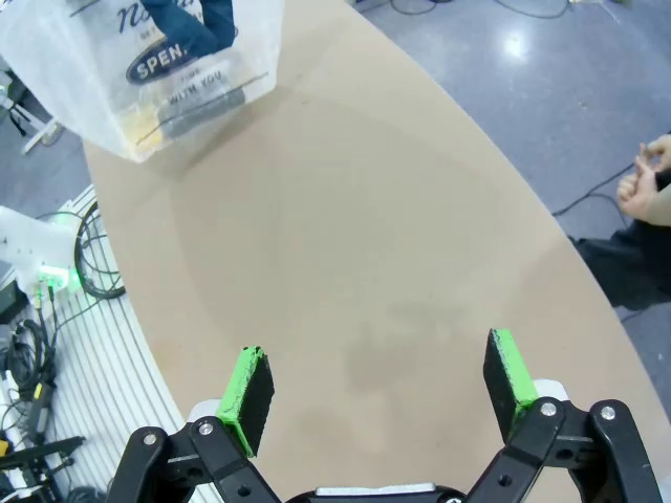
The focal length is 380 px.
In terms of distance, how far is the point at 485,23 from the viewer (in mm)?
1595

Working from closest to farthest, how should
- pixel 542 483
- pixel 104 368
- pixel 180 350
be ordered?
pixel 542 483
pixel 180 350
pixel 104 368

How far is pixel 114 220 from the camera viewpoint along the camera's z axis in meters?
0.586

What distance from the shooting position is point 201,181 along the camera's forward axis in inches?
22.37

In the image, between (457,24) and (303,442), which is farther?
(457,24)

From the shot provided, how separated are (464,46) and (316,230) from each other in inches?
62.85

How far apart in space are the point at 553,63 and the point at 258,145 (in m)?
1.711

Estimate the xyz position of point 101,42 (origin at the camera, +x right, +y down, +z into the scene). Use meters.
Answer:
(-0.264, -0.244, 0.318)

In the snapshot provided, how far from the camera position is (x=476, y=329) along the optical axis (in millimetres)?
456

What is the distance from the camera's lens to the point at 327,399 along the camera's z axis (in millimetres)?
465

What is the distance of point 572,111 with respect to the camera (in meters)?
1.429

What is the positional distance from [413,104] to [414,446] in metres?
0.487

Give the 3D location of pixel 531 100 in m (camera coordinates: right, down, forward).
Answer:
(0.888, -0.730, 1.474)

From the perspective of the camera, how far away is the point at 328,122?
555 millimetres

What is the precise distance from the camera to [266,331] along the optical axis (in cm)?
49.8

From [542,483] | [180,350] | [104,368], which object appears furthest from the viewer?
[104,368]

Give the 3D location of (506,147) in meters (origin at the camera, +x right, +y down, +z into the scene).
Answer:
(0.719, -0.475, 1.448)

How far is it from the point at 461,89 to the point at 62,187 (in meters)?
2.216

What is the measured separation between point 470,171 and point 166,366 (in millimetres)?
524

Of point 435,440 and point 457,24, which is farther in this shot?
point 457,24

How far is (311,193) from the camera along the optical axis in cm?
53.2

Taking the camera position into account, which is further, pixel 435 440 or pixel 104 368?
pixel 104 368

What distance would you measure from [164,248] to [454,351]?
45.0cm
